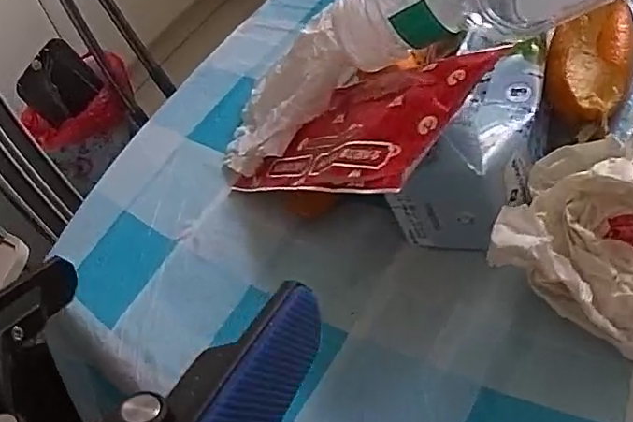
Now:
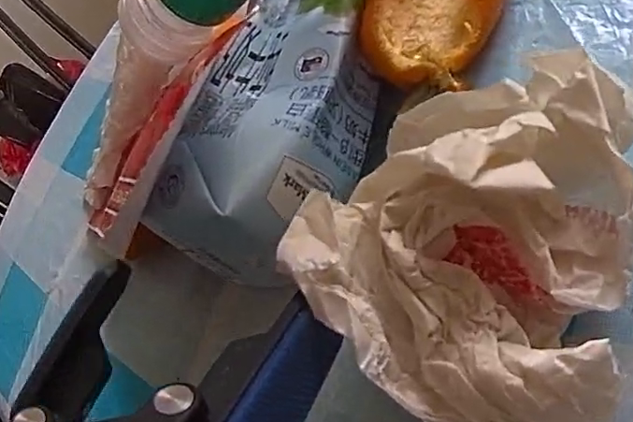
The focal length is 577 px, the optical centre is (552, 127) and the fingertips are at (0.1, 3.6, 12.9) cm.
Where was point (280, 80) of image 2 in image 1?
[493, 98]
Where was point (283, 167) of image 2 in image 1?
[512, 155]
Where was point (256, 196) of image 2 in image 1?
[495, 170]
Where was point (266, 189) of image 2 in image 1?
[502, 167]
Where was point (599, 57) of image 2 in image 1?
out of view
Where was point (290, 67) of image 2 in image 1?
[500, 91]
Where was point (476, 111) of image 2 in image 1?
[623, 144]
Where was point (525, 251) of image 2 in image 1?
out of view
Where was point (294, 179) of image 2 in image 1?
[517, 166]
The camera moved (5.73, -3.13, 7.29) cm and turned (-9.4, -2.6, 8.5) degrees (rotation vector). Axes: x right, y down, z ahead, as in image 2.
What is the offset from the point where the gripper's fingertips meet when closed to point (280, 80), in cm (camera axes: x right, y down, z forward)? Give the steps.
Match in image 1: (493, 98)
Lens distortion: too large to triangulate
Estimated depth ≈ 13.8 cm
Right of the camera ≈ -7.1 cm
Down from the camera ≈ -1.2 cm
Offset = (right, down, depth) − fingertips = (-7.1, -1.2, 13.8) − (0.1, 3.6, 12.9) = (-7.2, -4.8, 0.9) cm
Between the fingers? no
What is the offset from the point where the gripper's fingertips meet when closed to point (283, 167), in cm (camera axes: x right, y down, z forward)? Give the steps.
Match in image 1: (512, 155)
Lens distortion: too large to triangulate
Estimated depth ≈ 12.4 cm
Right of the camera ≈ -6.3 cm
Down from the camera ≈ 0.9 cm
Offset = (right, down, depth) − fingertips = (-6.3, 0.9, 12.4) − (0.1, 3.6, 12.9) = (-6.4, -2.7, -0.5) cm
Between the fingers? no
